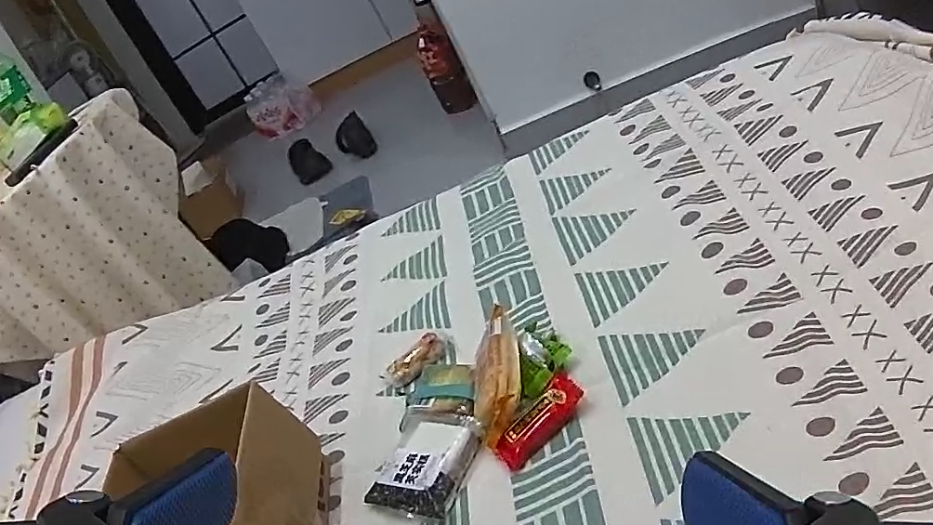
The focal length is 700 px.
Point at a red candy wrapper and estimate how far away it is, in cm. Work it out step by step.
Location: (563, 394)
Edge pixels: (504, 462), (576, 383)
Span in pixels = √((576 − 504)² + (462 − 383)²) = 107 px
Actual span ≈ 7.1 cm
Distance from the camera = focal length × actual span ÷ span in pixels = 700 × 7.1 ÷ 107 = 46.4 cm
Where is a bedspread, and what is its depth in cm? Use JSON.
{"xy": [878, 272], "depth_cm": 40.8}
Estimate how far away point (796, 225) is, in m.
0.48
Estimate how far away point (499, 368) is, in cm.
46.3
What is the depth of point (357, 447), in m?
0.53
